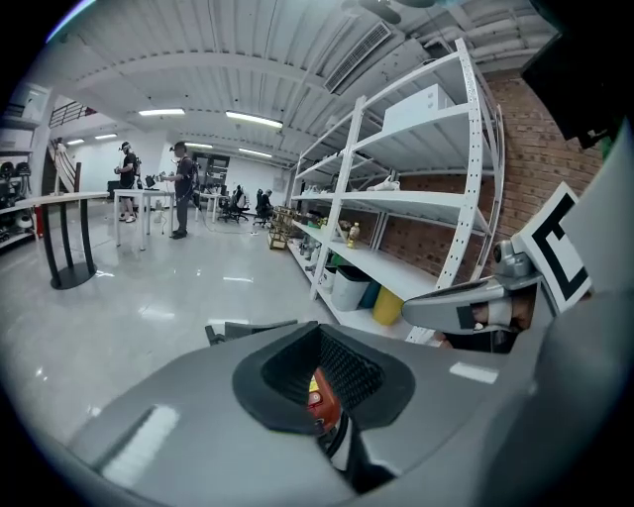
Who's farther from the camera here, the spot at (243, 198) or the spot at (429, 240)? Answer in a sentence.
The farther one is the spot at (243, 198).

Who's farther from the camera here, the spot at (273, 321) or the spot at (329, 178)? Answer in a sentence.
The farther one is the spot at (329, 178).

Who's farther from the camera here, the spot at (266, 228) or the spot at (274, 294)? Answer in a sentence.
The farther one is the spot at (266, 228).

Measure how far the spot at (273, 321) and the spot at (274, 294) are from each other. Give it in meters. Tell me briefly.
approx 0.36 meters

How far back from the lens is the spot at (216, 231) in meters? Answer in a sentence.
The camera is 2.92 meters from the spot at (216, 231).

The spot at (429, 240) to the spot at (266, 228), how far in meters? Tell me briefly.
4.26 meters or so.

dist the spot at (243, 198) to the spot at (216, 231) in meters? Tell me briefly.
1.68 meters or so.

